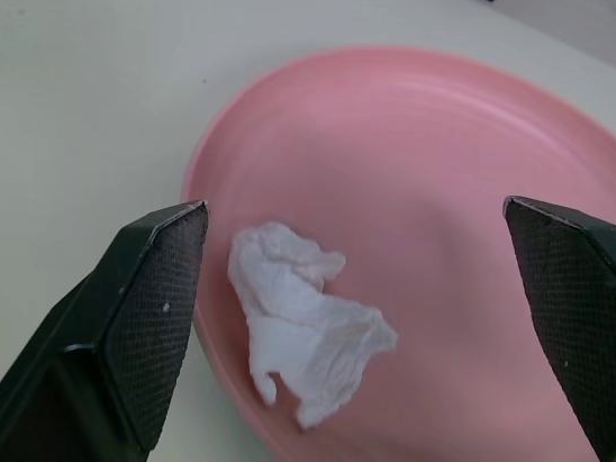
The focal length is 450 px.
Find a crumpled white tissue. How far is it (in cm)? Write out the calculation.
Location: (299, 322)
Endpoints: (239, 233), (351, 398)
Apparent size = √((351 - 239)² + (398 - 233)²) = 199 px
Actual size ≈ 6.2 cm
Depth = focal length · actual size / apparent size = 450 · 6.2 / 199 = 14.0 cm
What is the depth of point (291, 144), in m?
0.190
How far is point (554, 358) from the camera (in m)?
0.081
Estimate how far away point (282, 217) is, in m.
0.169
